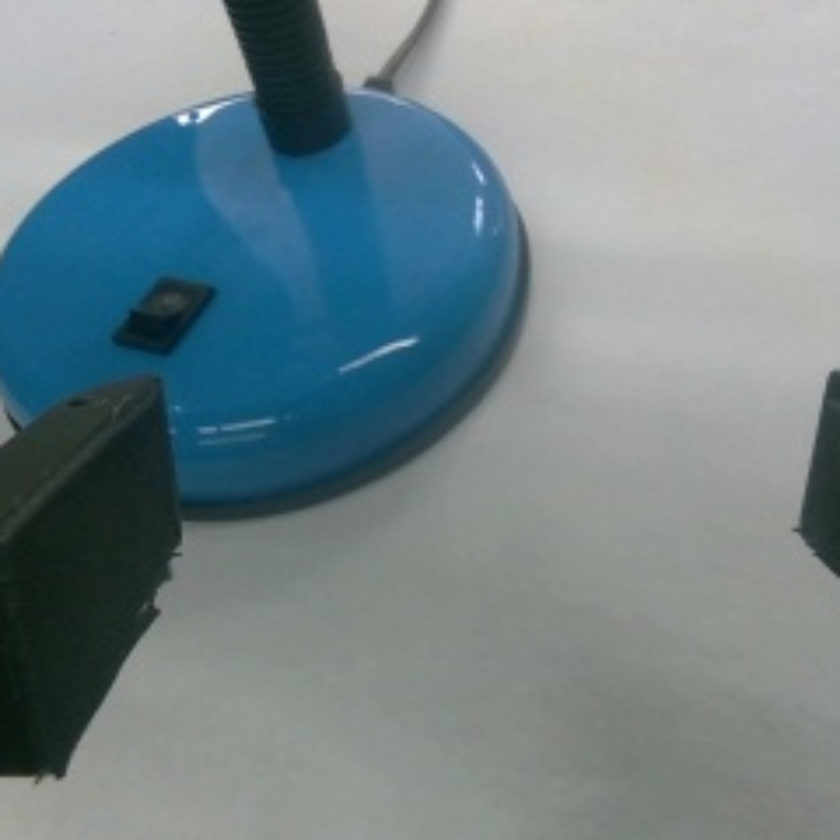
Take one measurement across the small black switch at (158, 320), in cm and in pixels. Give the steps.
Real size ≈ 2.1 cm
Opposite edges: (136, 348), (191, 280)
Size in pixels = √((191 - 136)² + (348 - 280)²) = 87 px
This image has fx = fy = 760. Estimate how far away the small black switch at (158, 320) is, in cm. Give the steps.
Depth = focal length · real size / size in pixels = 760 · 2.1 / 87 = 18.3 cm
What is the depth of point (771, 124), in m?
0.233
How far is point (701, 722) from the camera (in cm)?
13.2
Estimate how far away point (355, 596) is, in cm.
15.4
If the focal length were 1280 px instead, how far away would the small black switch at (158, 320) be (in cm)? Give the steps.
Depth = focal length · real size / size in pixels = 1280 · 2.1 / 87 = 30.9 cm
